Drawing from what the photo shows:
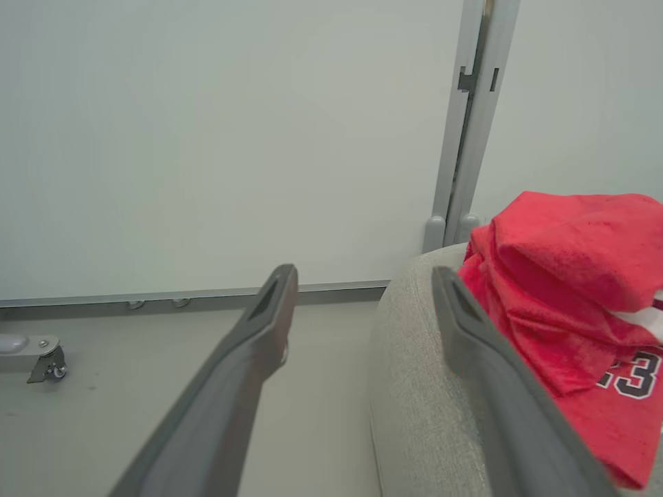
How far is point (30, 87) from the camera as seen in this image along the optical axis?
0.494 m

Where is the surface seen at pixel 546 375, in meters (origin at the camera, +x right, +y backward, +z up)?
(0.119, -0.178, -0.070)

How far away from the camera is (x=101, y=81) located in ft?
1.624

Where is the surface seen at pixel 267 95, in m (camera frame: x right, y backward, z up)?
(-0.096, -0.517, 0.232)

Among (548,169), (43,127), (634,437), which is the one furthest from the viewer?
(548,169)

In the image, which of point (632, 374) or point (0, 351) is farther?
point (0, 351)

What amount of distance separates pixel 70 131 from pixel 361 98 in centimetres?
45.3

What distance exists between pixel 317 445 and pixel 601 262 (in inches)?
19.93

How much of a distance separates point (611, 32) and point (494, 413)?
67.0cm

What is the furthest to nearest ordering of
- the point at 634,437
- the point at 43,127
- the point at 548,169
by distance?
the point at 548,169 → the point at 43,127 → the point at 634,437

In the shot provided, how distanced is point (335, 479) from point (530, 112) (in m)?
0.652

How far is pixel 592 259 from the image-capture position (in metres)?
0.153

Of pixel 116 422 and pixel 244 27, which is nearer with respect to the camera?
pixel 244 27

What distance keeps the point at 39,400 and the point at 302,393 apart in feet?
1.551

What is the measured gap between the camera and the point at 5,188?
1.898ft

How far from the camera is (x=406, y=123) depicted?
1.797ft

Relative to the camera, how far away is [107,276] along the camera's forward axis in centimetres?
69.1

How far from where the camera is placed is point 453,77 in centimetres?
51.2

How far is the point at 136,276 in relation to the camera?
0.692m

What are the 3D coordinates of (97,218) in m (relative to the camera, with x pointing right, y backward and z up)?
(-0.415, -0.619, 0.053)

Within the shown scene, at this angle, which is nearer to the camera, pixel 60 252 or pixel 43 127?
pixel 43 127

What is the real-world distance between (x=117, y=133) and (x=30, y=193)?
204 mm

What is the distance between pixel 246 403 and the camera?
7.3cm
